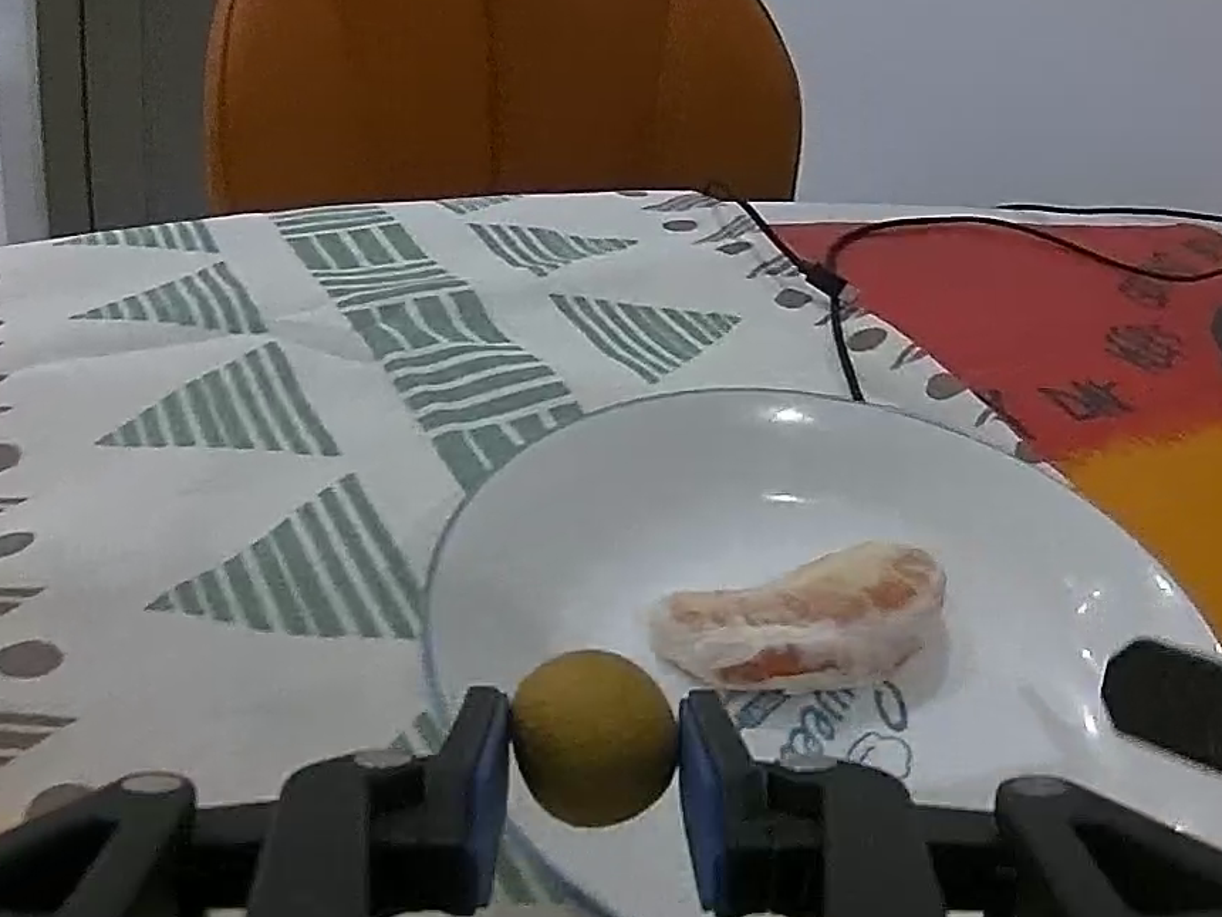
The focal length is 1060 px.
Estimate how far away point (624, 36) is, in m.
0.779
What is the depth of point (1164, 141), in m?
0.810
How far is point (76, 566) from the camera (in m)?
0.265
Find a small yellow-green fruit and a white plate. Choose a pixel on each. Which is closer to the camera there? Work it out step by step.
Small yellow-green fruit: pixel (597, 744), depth ~ 14.0 cm
White plate: pixel (716, 486), depth ~ 30.2 cm
Comparison: 14.0 < 30.2
Closer to the camera: small yellow-green fruit
